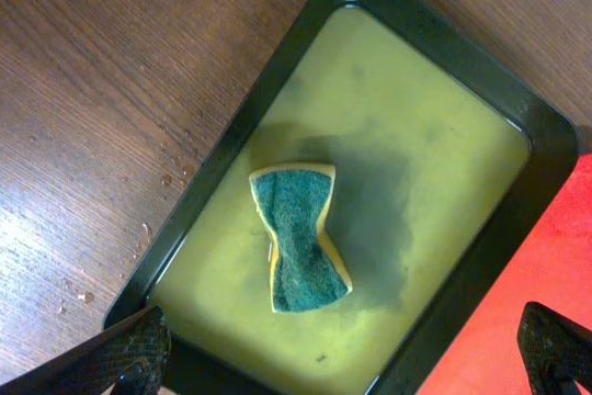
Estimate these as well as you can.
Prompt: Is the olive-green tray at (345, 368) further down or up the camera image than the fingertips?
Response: down

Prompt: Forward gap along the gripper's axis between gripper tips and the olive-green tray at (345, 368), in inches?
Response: 4.3 inches

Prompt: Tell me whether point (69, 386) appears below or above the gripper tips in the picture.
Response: below

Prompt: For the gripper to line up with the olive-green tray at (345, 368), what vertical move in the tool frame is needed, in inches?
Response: 6.2 inches down

